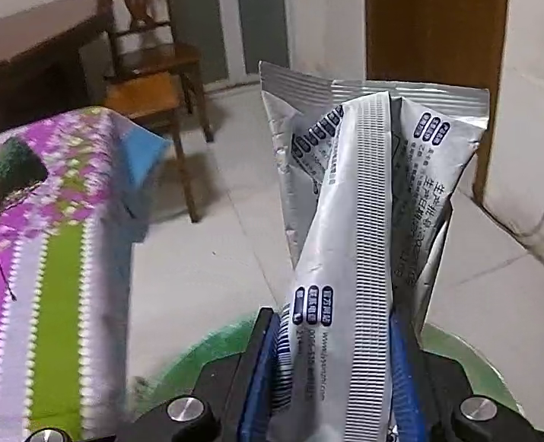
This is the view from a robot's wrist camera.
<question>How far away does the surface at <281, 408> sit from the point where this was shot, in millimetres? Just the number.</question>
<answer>114</answer>
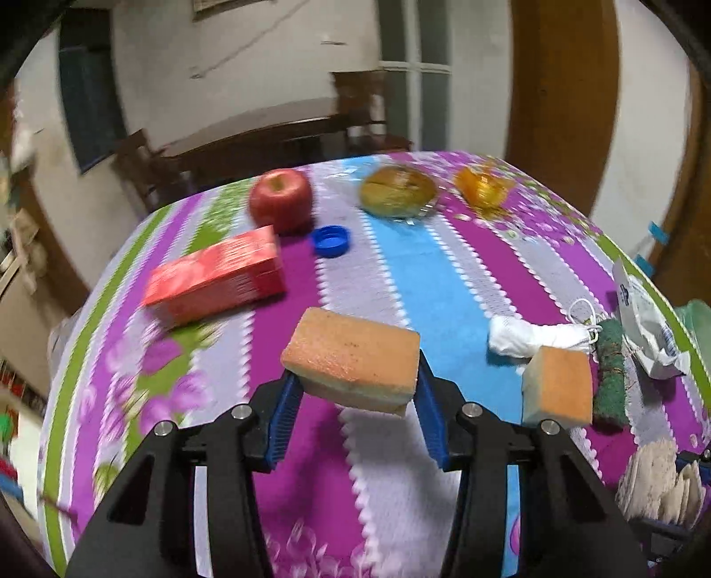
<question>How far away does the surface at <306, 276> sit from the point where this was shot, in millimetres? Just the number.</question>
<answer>244</answer>
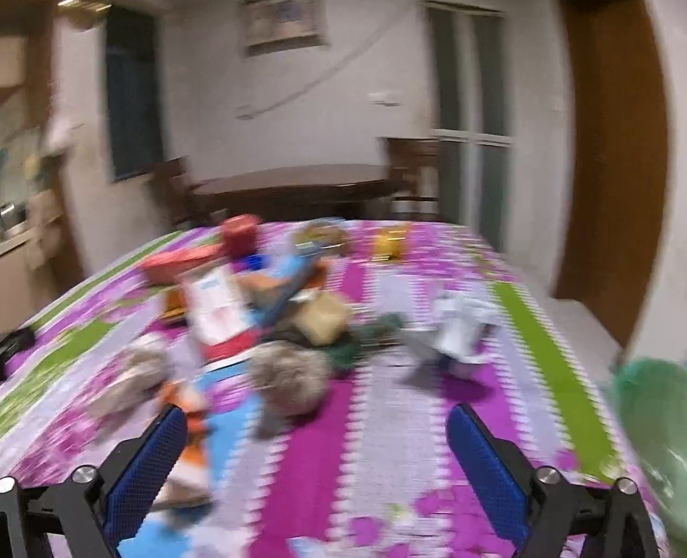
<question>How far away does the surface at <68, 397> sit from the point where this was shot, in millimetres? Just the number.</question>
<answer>223</answer>
